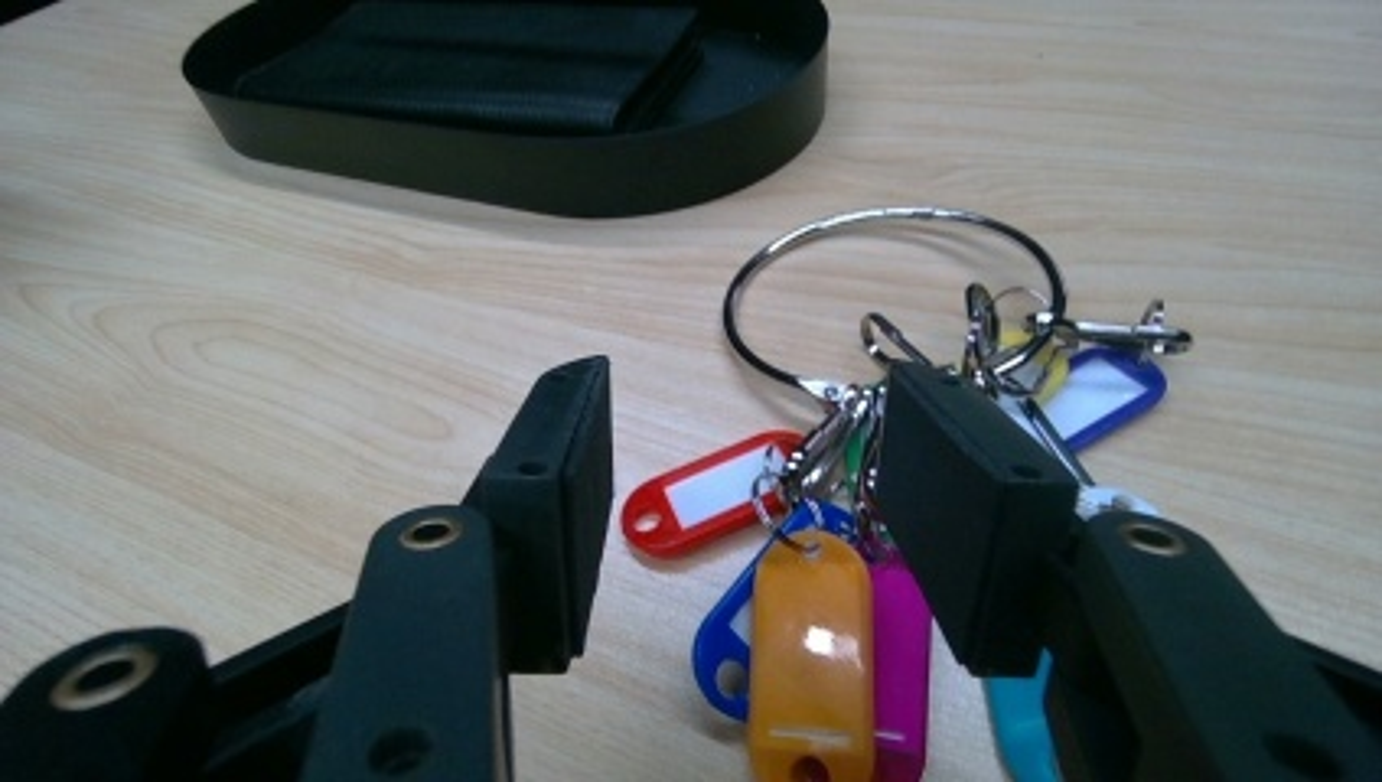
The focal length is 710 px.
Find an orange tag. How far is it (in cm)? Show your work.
Location: (813, 597)
Endpoints: (754, 656), (871, 656)
Apparent size = 871 - 754 = 117 px
True size ≈ 2.0 cm
Depth = focal length · true size / apparent size = 710 · 2.0 / 117 = 12.1 cm
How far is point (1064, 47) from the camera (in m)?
0.297
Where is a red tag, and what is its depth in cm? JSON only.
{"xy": [692, 503], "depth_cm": 15.9}
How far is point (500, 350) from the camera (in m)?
0.207
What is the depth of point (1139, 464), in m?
0.160
